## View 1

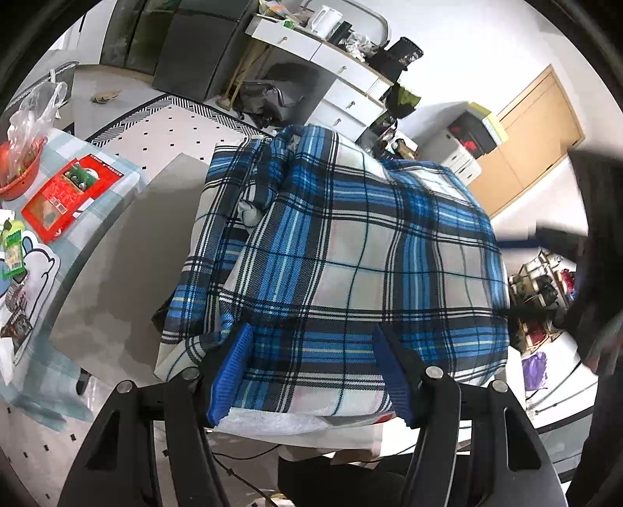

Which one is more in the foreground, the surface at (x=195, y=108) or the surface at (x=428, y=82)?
the surface at (x=195, y=108)

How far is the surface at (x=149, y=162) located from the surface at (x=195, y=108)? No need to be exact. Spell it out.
fifty-two centimetres

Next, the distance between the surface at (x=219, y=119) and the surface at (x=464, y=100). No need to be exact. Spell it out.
one hundred sixty-two centimetres

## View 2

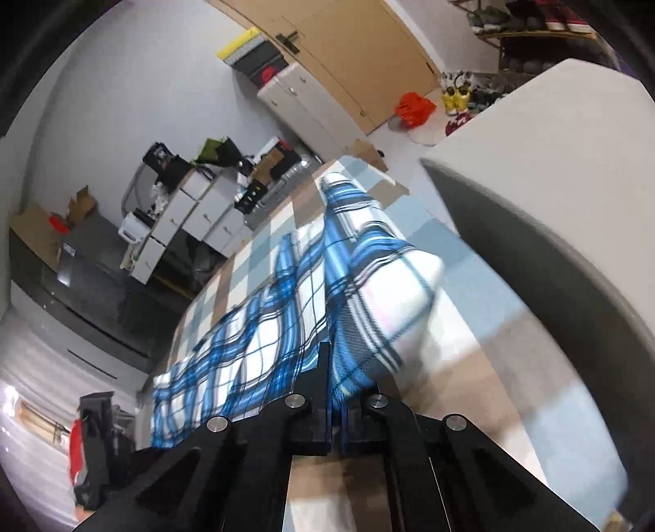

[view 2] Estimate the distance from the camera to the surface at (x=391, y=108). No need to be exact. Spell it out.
one hundred forty-two centimetres

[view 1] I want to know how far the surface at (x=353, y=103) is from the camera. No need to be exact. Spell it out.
one hundred three centimetres

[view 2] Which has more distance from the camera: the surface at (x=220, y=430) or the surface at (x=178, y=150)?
the surface at (x=178, y=150)

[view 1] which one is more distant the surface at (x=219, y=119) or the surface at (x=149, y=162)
the surface at (x=219, y=119)

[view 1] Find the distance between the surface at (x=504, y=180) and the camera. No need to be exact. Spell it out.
one hundred fifty centimetres

